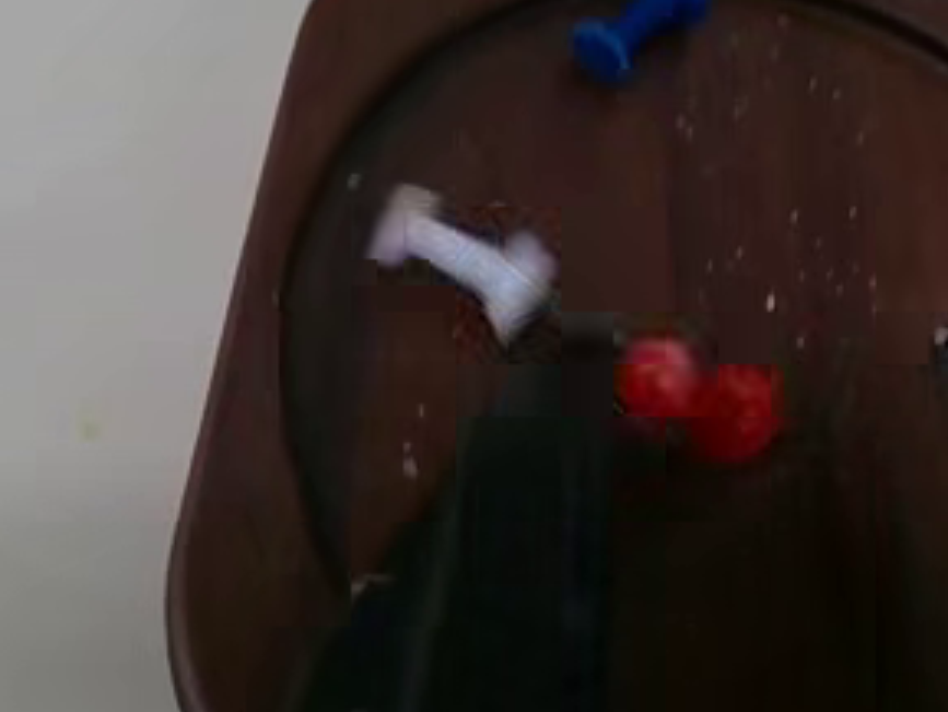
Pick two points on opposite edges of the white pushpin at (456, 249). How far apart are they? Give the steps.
Real span ≈ 1.7 cm
Opposite edges: (387, 204), (544, 306)
Span in pixels = √((544 − 387)² + (306 − 204)²) = 187 px
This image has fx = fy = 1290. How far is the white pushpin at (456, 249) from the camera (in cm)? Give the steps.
Distance from the camera = focal length × real span ÷ span in pixels = 1290 × 1.7 ÷ 187 = 11.7 cm
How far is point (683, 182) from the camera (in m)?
0.132
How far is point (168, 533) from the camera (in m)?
0.108
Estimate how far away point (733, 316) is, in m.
0.126
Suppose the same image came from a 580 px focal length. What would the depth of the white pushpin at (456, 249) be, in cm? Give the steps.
Distance from the camera = focal length × real span ÷ span in pixels = 580 × 1.7 ÷ 187 = 5.3 cm
